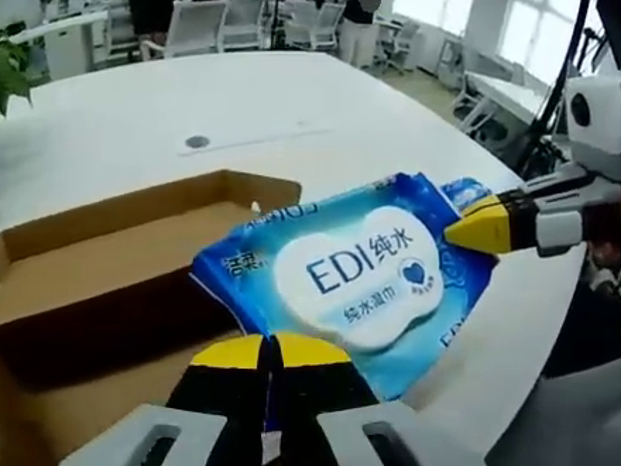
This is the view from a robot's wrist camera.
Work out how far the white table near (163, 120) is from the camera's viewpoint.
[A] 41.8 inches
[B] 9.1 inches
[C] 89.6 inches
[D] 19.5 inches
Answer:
D
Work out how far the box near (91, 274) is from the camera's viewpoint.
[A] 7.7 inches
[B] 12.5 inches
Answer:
A
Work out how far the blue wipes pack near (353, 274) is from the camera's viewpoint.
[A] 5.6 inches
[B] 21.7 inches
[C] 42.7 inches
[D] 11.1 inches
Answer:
A
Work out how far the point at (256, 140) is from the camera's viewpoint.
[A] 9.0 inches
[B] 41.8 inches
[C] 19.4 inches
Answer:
C
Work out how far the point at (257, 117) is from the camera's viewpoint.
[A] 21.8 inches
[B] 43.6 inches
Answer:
A
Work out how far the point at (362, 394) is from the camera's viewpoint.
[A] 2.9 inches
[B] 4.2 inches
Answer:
A
